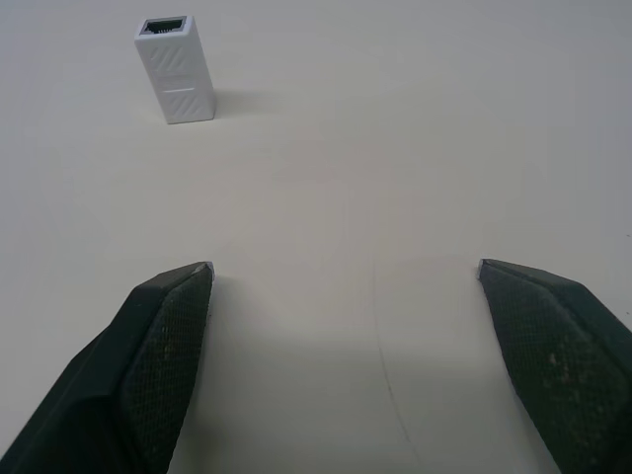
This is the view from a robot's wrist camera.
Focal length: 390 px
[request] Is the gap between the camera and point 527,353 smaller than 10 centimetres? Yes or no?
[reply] Yes
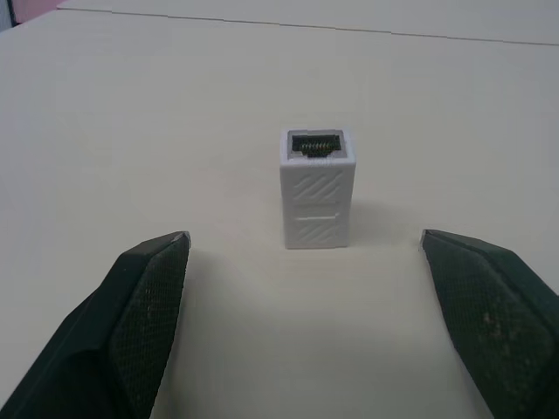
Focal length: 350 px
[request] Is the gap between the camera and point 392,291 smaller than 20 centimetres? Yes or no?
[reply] Yes
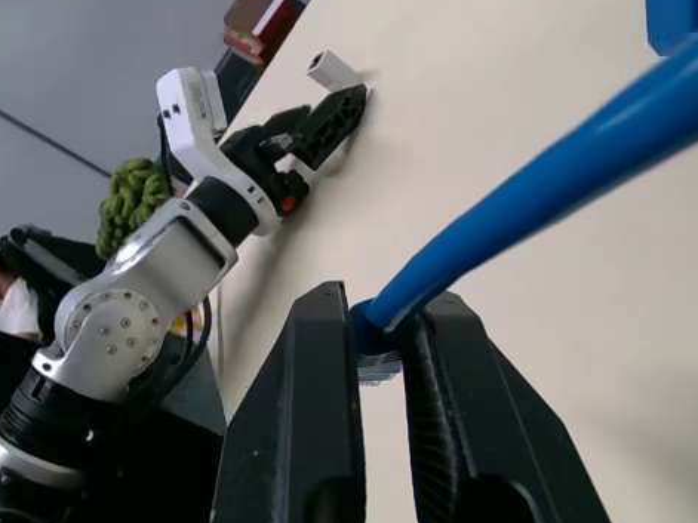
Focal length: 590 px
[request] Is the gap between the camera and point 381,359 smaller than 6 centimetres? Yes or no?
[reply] No
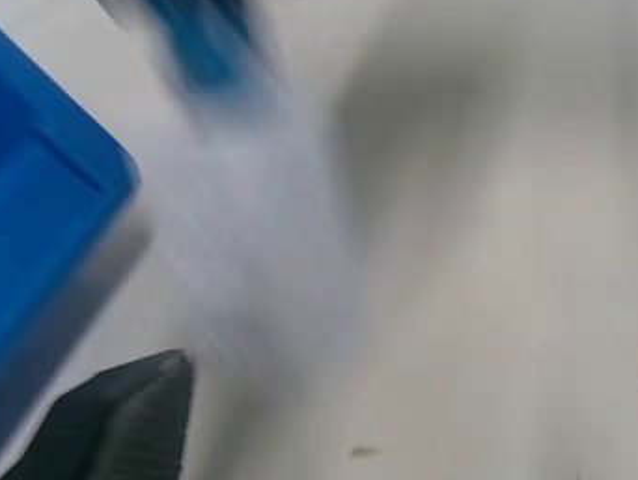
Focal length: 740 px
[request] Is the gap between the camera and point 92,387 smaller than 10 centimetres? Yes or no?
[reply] Yes
